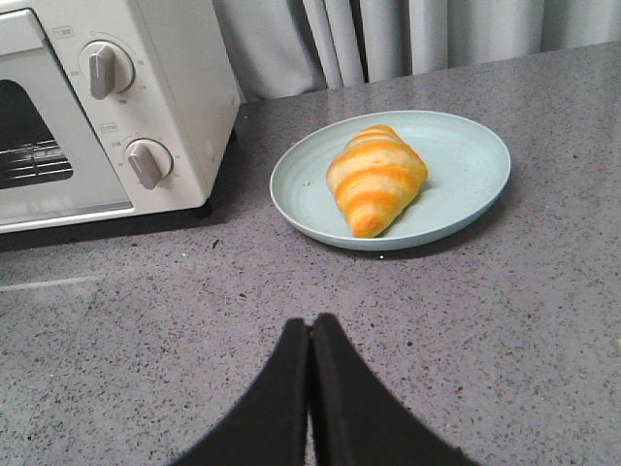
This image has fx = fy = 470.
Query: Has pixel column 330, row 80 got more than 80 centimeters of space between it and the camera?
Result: No.
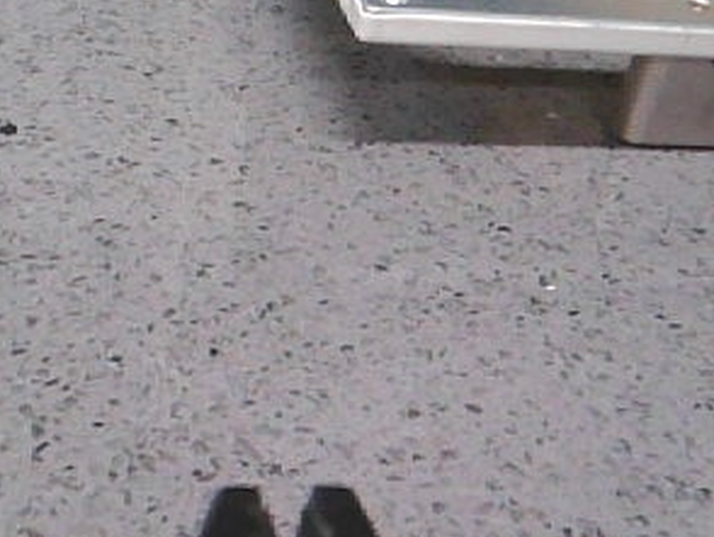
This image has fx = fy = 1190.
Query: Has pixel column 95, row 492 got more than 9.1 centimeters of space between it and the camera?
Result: Yes.
